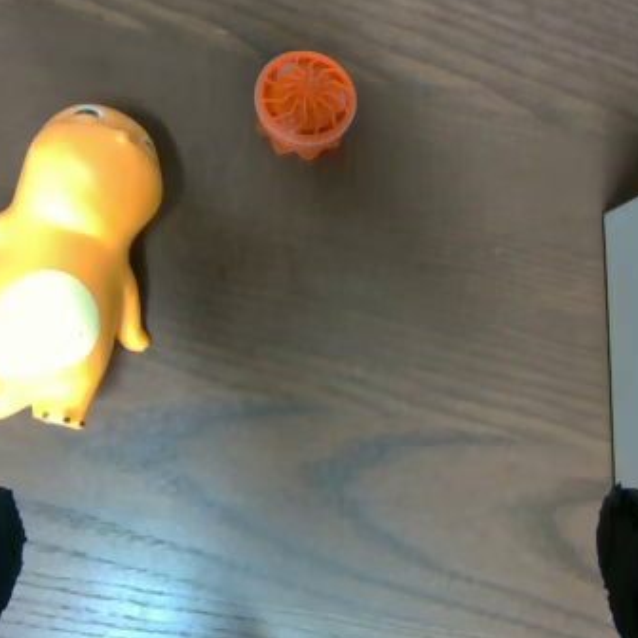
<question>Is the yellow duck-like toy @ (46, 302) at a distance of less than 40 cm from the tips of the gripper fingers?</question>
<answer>Yes.</answer>
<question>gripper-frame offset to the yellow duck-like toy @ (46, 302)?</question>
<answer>9.9 cm to the left, 3.3 cm down and 14.4 cm forward.</answer>
